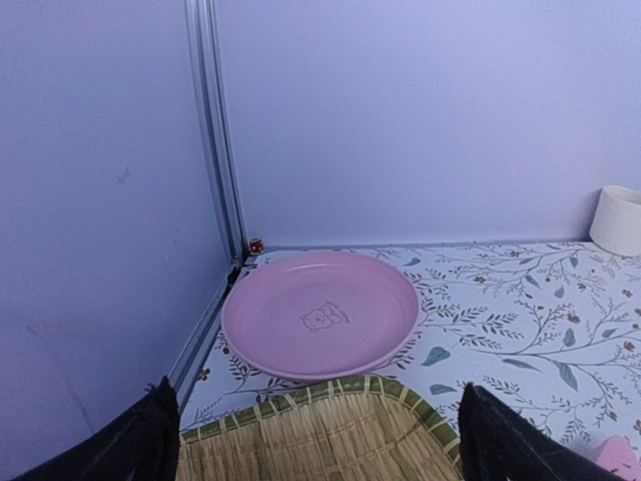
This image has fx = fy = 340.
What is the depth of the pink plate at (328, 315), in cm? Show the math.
True span ≈ 19.2 cm
Edge pixels: (224, 333), (417, 297)
Apparent span = sqrt((417 - 224)^2 + (333 - 297)^2) = 196 px
Distance from the camera = focal length * true span / apparent span = 340 * 19.2 / 196 = 33.3 cm
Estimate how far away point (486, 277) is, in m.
0.389
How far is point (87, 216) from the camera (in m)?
0.235
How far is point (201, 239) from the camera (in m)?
0.438
